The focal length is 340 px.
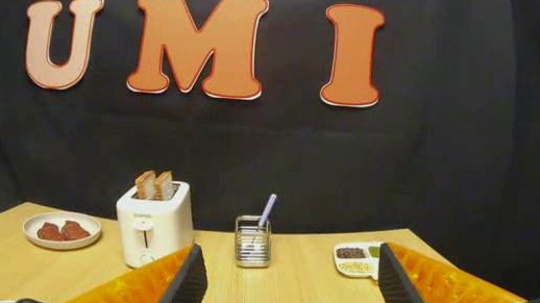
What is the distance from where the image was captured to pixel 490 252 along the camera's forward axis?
89.0 cm

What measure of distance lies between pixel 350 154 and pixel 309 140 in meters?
0.116

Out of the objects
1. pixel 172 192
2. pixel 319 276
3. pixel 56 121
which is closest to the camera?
pixel 319 276

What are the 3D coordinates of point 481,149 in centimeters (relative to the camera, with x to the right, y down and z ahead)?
(59.8, 1.1, 84.5)

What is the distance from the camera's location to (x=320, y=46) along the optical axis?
0.813 meters

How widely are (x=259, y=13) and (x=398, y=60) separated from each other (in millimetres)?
393

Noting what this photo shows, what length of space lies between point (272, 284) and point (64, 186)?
72.3cm

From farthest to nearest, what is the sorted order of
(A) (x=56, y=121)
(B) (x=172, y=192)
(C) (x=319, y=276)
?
(A) (x=56, y=121) > (B) (x=172, y=192) > (C) (x=319, y=276)

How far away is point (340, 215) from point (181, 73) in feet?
1.921

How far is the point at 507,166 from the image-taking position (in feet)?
2.796

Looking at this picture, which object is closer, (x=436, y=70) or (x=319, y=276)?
(x=319, y=276)

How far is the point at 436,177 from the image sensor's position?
33.71 inches

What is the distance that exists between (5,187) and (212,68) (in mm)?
897

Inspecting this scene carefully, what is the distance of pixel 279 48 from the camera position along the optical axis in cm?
81.6

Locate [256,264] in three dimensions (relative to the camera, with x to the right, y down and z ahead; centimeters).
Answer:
(-2.9, 26.6, 66.1)

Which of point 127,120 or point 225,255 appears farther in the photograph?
point 127,120

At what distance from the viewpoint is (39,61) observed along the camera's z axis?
0.864m

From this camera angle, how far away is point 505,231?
0.850m

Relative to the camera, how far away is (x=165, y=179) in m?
0.727

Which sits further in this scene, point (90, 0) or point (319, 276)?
point (90, 0)

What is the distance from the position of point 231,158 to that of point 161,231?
31.5 centimetres

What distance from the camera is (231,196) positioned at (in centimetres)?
86.9

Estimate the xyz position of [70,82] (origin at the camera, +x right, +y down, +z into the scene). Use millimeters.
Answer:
(-593, -210, 867)
